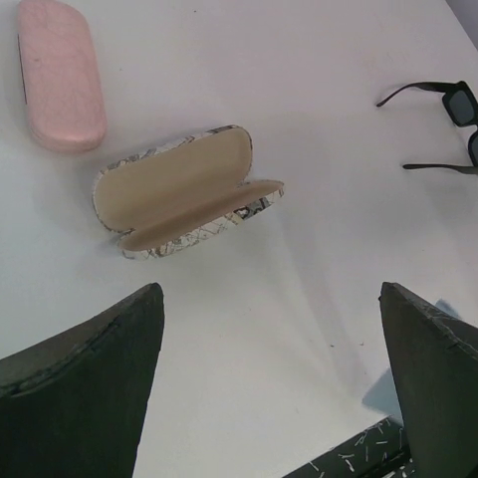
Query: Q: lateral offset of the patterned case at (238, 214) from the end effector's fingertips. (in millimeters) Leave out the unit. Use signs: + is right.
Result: -30
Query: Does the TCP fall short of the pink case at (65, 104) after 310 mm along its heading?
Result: No.
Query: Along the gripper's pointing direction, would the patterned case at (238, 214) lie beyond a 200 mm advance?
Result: No.
